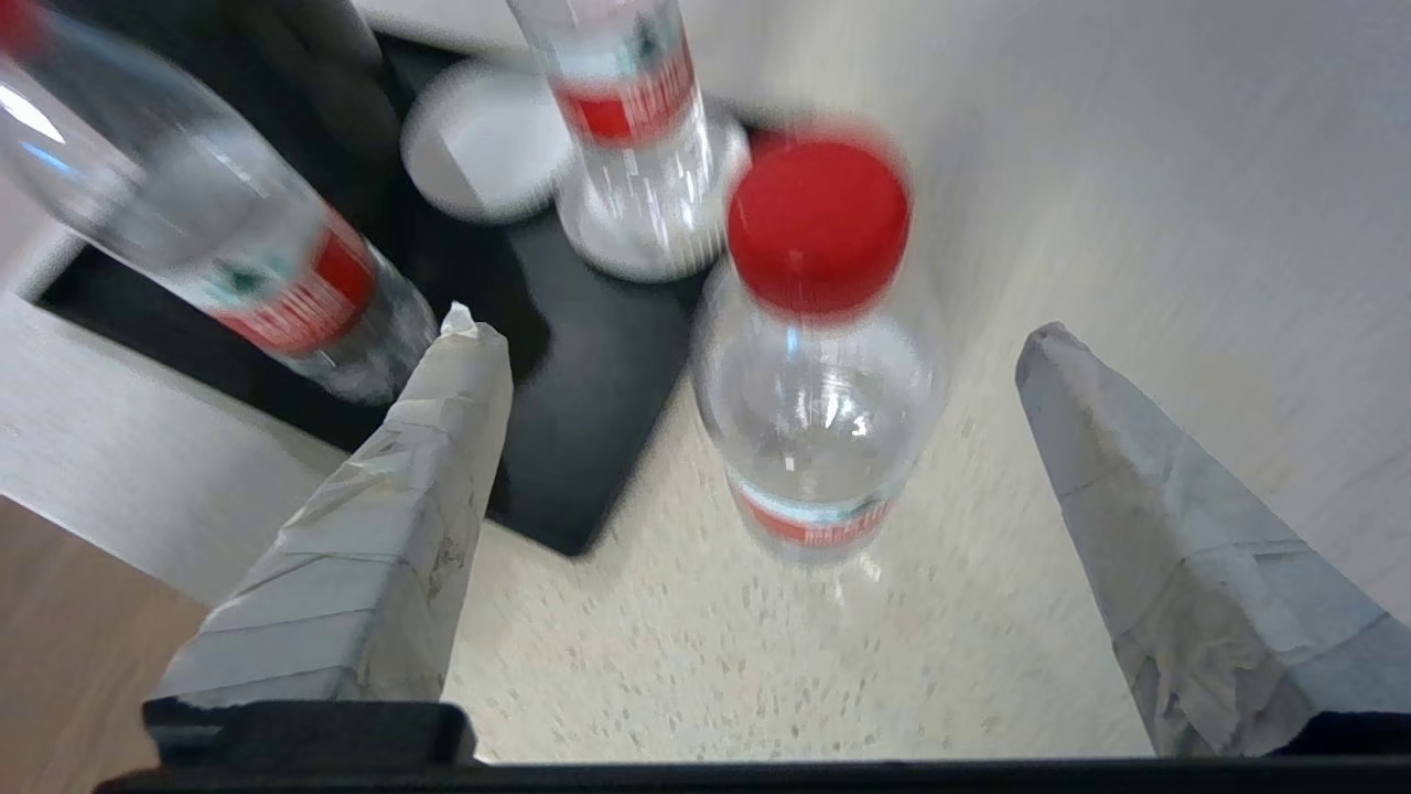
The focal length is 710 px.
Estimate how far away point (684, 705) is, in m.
0.277
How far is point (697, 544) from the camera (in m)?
0.301
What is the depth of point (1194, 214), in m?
0.328
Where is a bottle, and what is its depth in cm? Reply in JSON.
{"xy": [125, 103], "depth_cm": 21.6}
